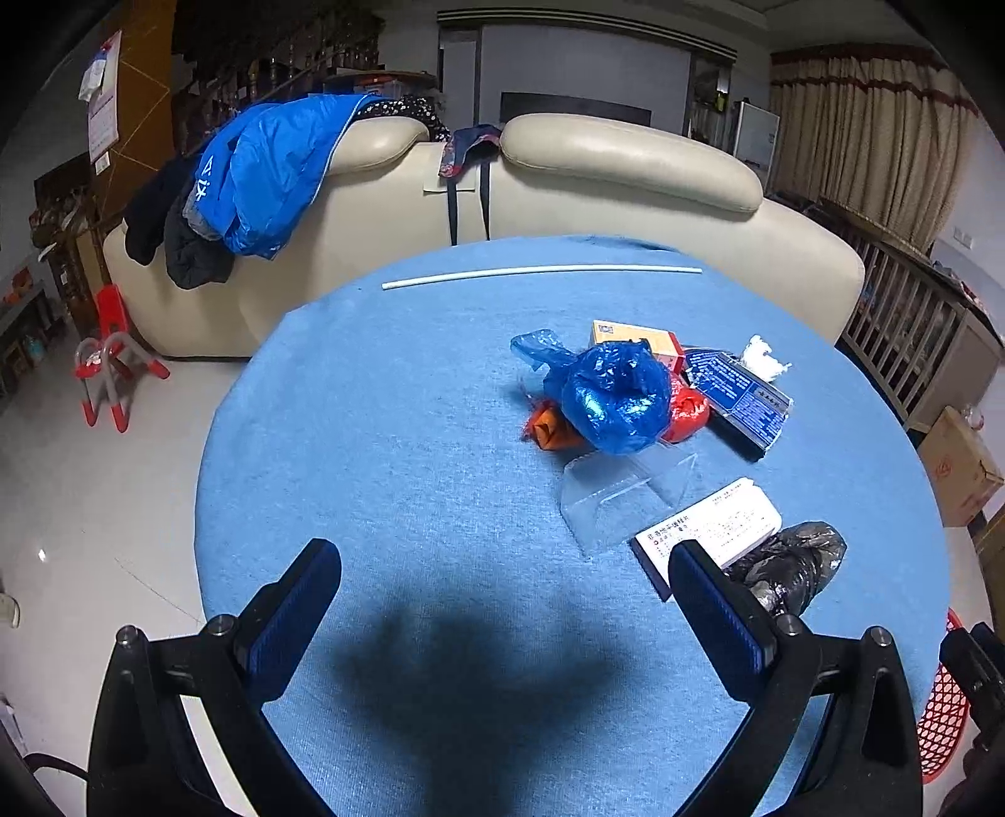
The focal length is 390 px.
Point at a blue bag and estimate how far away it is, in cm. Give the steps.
Position in the image: (612, 389)
Endpoints: (560, 408), (645, 342)
Size in the image = √((645 - 560)² + (408 - 342)²) = 108 px
Real size ≈ 6.0 cm
Distance from the camera = focal length × real size / size in the image = 390 × 6.0 / 108 = 21.7 cm
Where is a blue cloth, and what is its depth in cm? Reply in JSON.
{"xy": [472, 656], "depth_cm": 17.4}
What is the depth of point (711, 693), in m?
0.152
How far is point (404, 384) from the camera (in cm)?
32.6
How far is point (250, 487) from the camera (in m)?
0.236
